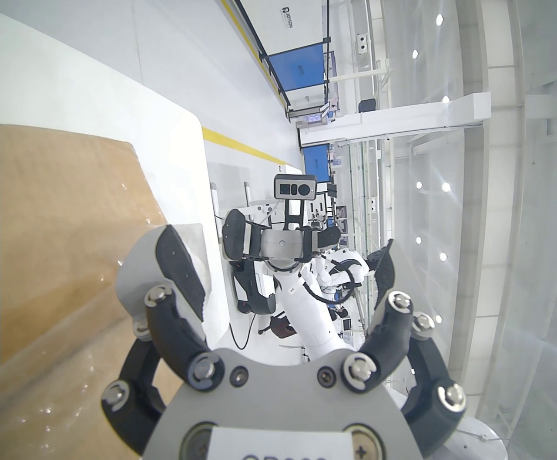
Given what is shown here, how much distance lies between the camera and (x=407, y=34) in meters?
4.455

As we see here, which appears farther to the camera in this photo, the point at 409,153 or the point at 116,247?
the point at 409,153

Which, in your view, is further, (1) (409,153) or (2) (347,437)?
(1) (409,153)

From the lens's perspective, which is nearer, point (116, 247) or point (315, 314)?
point (116, 247)

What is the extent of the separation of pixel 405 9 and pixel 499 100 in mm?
3128

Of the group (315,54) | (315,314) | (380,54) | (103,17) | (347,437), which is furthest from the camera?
(380,54)

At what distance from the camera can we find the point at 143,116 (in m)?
0.364

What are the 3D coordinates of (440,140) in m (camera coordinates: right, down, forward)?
(3.737, -2.146, 4.773)

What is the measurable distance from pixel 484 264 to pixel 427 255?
167.9 cm

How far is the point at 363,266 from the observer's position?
1747mm

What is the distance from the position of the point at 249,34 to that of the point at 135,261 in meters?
3.817

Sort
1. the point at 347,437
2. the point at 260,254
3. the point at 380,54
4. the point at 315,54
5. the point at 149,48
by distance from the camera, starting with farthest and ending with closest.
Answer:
1. the point at 380,54
2. the point at 315,54
3. the point at 149,48
4. the point at 260,254
5. the point at 347,437

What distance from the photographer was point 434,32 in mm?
3910

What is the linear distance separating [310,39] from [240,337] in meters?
3.989

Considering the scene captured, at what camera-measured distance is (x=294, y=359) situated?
382.5 centimetres

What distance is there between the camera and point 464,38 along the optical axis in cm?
339.5

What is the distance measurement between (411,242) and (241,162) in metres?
5.637

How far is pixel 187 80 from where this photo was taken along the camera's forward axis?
4.912 ft

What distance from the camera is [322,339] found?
38.1 centimetres

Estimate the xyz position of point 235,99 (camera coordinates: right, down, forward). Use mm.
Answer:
(-543, -1487, 2323)

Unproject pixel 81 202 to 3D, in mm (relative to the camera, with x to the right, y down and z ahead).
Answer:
(-127, -17, 124)

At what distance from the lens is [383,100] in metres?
5.077

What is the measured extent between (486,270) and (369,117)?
4.081 meters
